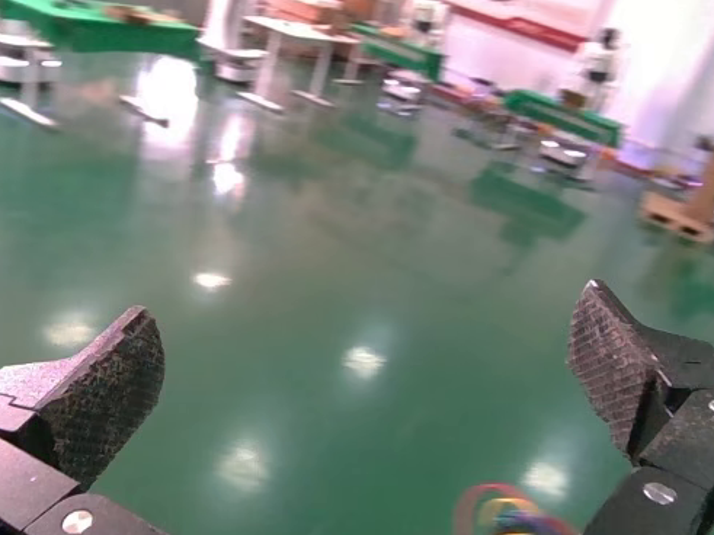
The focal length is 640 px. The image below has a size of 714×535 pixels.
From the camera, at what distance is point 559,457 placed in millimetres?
2000

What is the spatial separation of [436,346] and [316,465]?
797 mm

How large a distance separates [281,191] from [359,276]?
0.747m

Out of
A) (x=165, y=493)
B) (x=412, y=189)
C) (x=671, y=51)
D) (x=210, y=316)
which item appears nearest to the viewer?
(x=165, y=493)

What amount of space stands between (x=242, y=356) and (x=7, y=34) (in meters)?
2.148

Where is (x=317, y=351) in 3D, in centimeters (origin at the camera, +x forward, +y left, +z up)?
(211.4, 13.3, -27.9)

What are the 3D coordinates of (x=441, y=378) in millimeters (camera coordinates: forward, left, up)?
(2175, -282, -377)

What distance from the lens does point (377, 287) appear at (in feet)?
8.472

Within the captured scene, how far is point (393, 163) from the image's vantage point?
392.9 cm

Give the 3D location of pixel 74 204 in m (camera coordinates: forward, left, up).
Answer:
(2.322, 1.063, 0.237)

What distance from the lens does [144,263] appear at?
7.198 feet

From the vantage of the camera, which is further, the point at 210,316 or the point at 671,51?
the point at 671,51

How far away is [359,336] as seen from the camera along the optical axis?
7.386ft

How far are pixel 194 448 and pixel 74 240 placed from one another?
0.928 m

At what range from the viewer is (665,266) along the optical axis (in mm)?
3688

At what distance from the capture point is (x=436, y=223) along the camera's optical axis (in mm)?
3327

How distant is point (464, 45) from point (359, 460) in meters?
4.570

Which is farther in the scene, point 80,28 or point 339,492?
point 80,28

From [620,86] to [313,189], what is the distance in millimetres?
3247

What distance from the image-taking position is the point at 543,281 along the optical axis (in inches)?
121.47

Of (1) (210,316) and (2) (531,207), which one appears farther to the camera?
(2) (531,207)

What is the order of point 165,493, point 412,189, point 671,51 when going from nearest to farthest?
point 165,493 → point 412,189 → point 671,51

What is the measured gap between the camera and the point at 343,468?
1.705 metres
